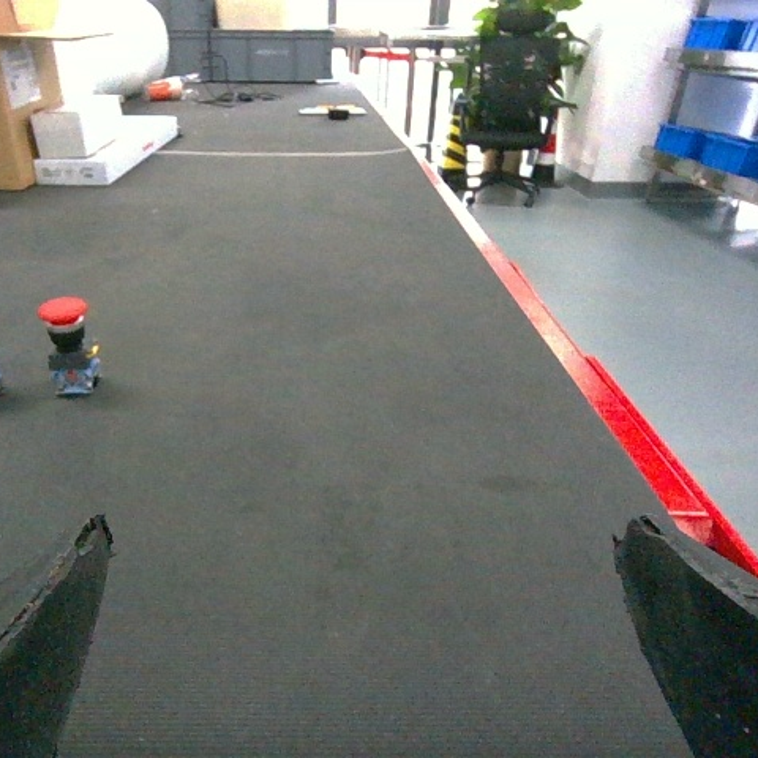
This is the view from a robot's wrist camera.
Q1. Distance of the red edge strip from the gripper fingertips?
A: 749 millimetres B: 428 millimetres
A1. B

